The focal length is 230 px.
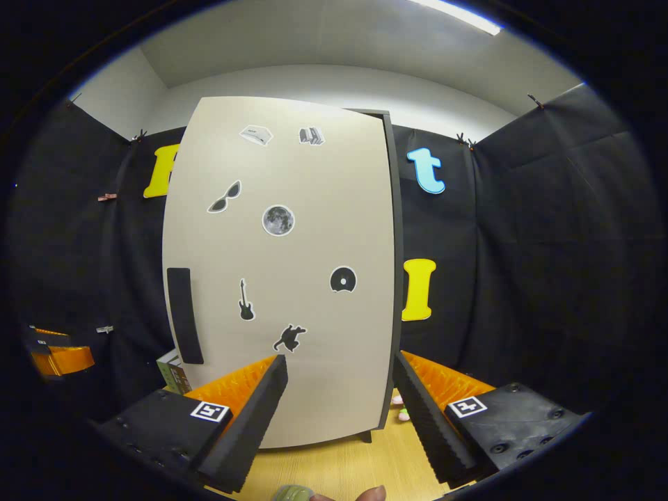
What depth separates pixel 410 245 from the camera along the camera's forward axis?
3.137 ft

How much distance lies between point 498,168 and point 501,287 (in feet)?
2.21

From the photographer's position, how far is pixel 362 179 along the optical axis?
1.131 ft

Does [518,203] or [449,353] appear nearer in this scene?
[518,203]

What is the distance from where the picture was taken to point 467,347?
0.97 m

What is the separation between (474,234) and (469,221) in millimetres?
83

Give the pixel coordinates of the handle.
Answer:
[184,316]

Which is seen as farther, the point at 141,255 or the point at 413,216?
the point at 413,216

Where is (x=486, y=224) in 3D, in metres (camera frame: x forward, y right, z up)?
(0.959, 0.791, 0.159)

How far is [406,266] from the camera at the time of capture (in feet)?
3.11

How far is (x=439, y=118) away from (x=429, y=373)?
5.102ft

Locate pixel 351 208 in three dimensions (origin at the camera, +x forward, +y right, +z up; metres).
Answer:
(0.333, 0.026, 0.072)

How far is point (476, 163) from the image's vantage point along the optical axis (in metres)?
1.02

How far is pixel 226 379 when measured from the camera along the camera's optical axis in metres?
0.10

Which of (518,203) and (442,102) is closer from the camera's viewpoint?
(518,203)

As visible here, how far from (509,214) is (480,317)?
60.8cm

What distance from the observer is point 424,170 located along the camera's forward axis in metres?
0.97

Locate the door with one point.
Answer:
(284, 278)

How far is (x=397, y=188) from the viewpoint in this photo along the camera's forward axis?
1.244ft
